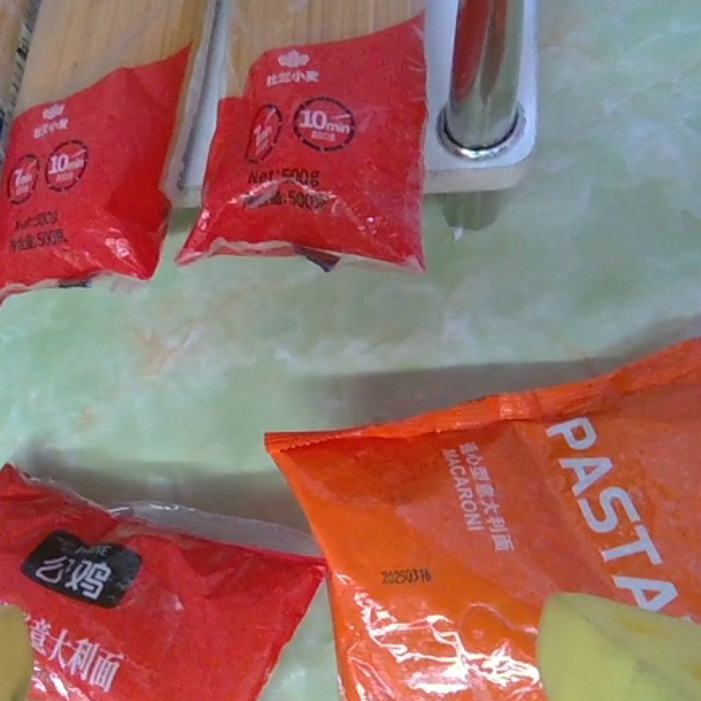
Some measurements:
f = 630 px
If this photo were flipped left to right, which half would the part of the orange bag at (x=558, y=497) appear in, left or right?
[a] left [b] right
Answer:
a
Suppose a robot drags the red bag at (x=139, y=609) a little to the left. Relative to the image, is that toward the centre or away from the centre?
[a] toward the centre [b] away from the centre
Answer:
b
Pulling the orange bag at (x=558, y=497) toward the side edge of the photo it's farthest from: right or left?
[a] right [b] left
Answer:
b
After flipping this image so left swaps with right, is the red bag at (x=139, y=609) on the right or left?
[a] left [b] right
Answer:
b
